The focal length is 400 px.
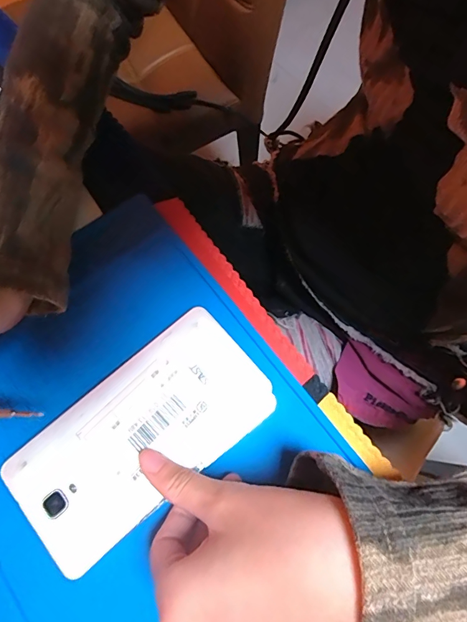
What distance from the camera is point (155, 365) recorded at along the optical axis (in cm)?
24.1

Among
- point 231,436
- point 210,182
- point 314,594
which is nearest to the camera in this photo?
point 314,594

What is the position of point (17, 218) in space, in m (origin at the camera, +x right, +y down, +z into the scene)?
(-0.121, -0.052, 0.218)

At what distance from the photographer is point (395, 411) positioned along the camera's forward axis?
42.9cm

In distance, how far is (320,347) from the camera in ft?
1.451

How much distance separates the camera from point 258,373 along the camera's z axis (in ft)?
0.798

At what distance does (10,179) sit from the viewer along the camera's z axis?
8.72 inches

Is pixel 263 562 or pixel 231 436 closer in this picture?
pixel 263 562

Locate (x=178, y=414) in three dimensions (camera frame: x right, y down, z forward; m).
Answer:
(-0.032, 0.059, 0.234)

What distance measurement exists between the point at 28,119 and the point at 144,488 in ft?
0.742

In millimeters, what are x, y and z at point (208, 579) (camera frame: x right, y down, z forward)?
(-10, 104, 165)

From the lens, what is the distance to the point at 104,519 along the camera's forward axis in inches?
8.64

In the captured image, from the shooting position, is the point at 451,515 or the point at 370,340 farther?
the point at 370,340

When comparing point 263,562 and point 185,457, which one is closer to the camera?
point 263,562

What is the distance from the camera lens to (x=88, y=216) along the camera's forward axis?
27.4cm

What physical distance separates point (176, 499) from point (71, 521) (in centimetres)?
6.1

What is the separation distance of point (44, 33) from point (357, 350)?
0.383 m

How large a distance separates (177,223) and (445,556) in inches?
9.24

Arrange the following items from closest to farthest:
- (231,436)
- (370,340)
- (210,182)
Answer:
(231,436) → (370,340) → (210,182)

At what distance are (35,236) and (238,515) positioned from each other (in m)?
0.182

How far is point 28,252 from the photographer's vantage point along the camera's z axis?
22.3cm

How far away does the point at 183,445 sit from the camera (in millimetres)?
231
